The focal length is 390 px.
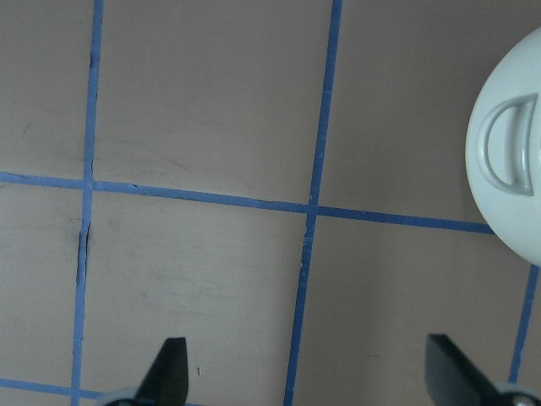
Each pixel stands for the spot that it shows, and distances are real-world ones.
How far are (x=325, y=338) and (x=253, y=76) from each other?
0.29 m

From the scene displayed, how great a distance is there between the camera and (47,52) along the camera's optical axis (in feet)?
1.32

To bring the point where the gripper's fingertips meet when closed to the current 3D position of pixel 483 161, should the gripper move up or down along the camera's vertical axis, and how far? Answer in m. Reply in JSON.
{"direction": "up", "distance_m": 0.088}

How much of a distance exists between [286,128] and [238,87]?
6.5 centimetres

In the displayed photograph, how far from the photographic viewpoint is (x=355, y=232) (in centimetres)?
41.1

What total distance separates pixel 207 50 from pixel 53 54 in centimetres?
16.0

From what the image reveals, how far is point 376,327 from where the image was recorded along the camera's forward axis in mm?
421

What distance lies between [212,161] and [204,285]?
0.13m

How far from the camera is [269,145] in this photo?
15.91 inches

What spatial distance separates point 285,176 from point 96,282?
0.772 feet

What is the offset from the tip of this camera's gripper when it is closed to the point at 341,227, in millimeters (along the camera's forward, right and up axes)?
(250, 58, 32)

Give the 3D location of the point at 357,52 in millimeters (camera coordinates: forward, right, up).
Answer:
(391, 84, 151)

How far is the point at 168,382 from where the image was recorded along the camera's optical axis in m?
0.12

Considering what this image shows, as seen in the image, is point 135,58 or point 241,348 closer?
point 135,58

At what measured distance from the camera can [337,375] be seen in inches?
16.88

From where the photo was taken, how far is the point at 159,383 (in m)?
0.11

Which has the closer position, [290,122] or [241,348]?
[290,122]

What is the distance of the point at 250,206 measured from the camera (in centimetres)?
41.1

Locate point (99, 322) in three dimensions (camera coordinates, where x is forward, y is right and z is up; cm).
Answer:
(43.1, -19.3, -13.3)

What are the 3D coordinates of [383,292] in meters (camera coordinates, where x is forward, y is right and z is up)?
(0.417, 0.116, -0.096)

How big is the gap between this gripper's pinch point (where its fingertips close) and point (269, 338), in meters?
0.28

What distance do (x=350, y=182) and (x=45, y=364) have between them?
396 mm

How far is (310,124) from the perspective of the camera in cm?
40.1

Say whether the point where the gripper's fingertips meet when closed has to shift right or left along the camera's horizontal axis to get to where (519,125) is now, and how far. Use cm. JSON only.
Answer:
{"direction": "right", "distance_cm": 16.5}
